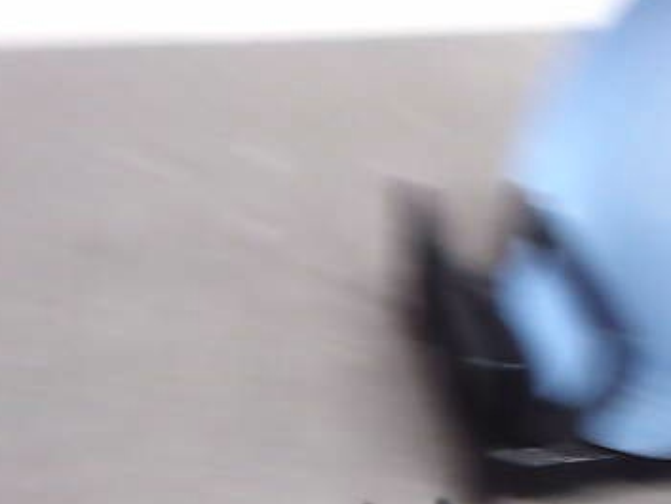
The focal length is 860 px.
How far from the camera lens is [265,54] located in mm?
682

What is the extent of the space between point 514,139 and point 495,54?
0.136m

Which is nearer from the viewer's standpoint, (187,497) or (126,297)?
(187,497)

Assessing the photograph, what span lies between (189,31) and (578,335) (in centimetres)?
47.0

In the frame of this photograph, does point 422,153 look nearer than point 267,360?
No

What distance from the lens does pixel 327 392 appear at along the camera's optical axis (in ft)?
1.266

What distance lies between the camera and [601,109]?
1.305 feet

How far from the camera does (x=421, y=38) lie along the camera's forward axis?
0.711 m

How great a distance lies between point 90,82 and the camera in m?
0.636

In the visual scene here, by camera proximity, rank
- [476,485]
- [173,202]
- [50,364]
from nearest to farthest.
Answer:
[476,485] < [50,364] < [173,202]

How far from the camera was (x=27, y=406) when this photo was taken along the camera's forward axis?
1.248 feet

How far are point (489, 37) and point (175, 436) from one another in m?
0.474

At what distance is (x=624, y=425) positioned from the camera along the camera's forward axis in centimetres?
32.5

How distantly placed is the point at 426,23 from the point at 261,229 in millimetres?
323

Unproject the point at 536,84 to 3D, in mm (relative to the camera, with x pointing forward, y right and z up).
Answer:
(647, 150, 125)

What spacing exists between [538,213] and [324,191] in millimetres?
184

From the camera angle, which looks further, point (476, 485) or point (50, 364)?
point (50, 364)

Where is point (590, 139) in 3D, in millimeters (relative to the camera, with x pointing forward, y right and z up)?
(401, 119, 52)

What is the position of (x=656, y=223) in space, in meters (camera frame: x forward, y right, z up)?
(0.356, 0.135, 0.012)

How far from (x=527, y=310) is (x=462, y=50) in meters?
0.355

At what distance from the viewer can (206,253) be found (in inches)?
18.62

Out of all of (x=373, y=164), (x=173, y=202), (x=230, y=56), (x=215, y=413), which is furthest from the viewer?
(x=230, y=56)

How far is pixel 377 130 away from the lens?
0.589 metres
